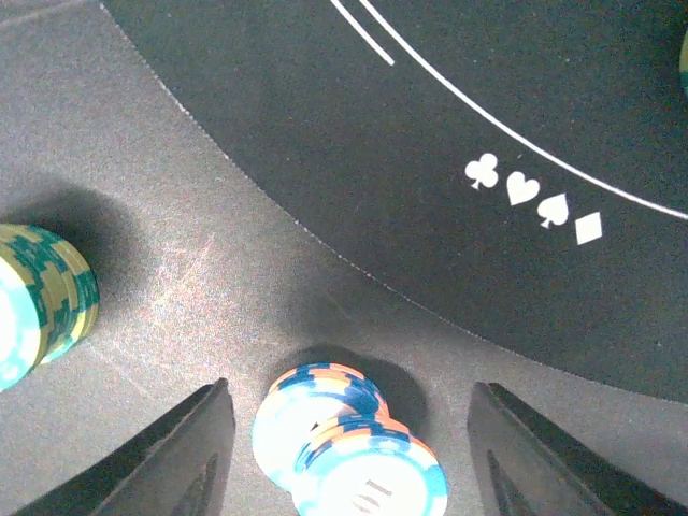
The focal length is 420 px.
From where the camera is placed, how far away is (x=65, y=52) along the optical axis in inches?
4.23

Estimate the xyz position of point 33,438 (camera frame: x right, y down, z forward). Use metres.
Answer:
(-0.099, 0.058, 0.134)

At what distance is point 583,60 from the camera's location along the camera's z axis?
10.2 cm

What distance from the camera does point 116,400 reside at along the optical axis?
130 millimetres

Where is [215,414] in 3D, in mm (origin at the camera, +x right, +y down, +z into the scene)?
(-25, 31, 83)

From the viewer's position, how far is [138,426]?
0.432 feet

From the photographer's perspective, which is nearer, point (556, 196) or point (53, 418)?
point (556, 196)

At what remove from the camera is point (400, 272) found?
11.6cm

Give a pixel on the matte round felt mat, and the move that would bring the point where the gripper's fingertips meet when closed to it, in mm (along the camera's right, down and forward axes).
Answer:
[430, 161], offset (21, -59, 13)

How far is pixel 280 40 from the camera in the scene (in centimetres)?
10.4

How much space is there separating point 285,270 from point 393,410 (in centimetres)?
5.4

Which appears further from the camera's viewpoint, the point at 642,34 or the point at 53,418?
the point at 53,418

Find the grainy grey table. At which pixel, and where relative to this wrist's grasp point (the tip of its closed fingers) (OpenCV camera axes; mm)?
(161, 215), offset (-52, -45, 21)

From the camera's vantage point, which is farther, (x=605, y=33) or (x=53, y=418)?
(x=53, y=418)

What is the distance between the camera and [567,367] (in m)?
0.120

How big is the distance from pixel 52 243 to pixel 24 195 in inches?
0.69

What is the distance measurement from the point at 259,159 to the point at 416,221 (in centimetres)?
4.5

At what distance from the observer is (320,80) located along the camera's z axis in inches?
4.15

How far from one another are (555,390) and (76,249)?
14.6 cm
